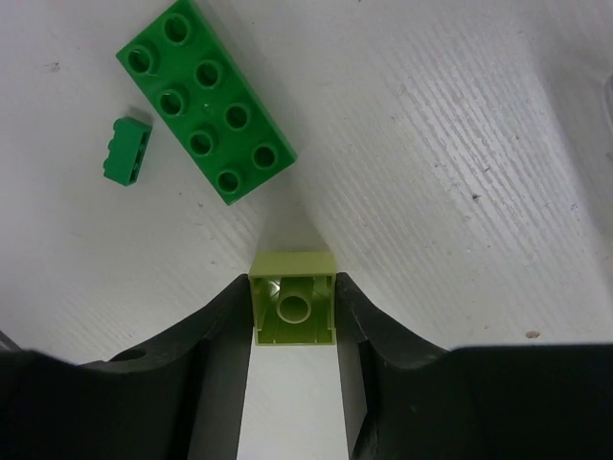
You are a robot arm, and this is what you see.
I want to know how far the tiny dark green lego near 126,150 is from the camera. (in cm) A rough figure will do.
14
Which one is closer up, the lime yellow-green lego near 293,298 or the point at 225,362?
point at 225,362
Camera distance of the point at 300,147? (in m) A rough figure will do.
0.14
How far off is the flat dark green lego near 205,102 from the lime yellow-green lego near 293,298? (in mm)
77
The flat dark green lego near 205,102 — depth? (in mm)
128
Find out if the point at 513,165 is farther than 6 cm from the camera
Yes
